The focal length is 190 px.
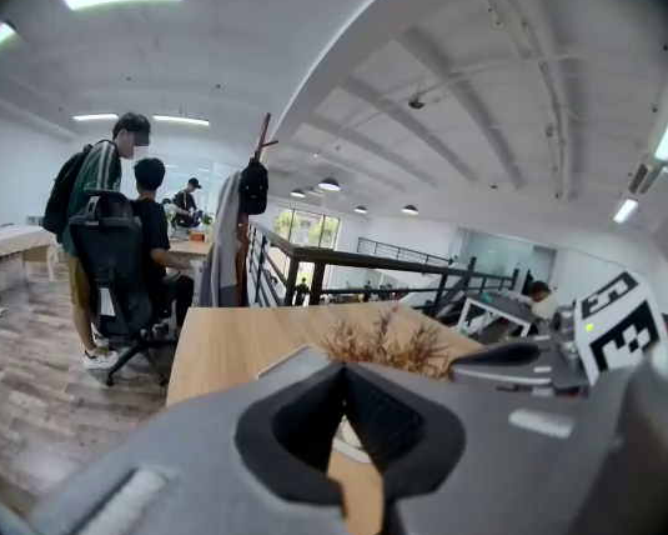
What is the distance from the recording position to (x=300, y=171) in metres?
5.783

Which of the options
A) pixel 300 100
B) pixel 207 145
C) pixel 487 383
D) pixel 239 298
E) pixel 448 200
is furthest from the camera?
pixel 448 200

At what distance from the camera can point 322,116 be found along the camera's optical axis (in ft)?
11.848

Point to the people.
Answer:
(154, 224)

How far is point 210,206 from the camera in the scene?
13.909 ft

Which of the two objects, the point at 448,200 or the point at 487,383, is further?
the point at 448,200

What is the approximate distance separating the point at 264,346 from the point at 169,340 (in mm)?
1421

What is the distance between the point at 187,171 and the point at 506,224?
8.776m

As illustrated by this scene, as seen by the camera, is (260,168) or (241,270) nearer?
(260,168)

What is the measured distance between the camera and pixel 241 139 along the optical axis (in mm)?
3832

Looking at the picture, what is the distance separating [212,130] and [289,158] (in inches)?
96.92

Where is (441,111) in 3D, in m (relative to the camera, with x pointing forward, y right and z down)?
(2.558, 1.936, -2.824)

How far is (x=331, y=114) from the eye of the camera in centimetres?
347.0

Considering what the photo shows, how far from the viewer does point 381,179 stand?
5950mm

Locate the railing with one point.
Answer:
(353, 260)

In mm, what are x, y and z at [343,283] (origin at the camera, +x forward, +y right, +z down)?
(6355, 341, 531)

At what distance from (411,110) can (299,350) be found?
426.6 cm

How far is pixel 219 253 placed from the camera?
906mm

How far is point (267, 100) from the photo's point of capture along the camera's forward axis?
9.733ft
